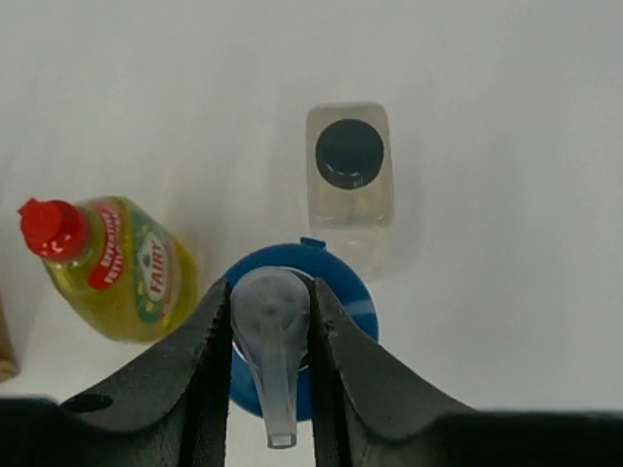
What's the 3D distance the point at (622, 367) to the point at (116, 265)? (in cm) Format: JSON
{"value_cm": 36.4}
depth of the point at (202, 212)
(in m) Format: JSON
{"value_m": 0.479}
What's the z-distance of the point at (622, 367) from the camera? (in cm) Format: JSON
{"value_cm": 43.3}
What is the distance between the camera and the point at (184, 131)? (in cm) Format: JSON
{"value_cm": 49.9}
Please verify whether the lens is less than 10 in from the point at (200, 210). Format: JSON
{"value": false}
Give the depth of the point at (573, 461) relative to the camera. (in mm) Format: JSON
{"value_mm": 34}
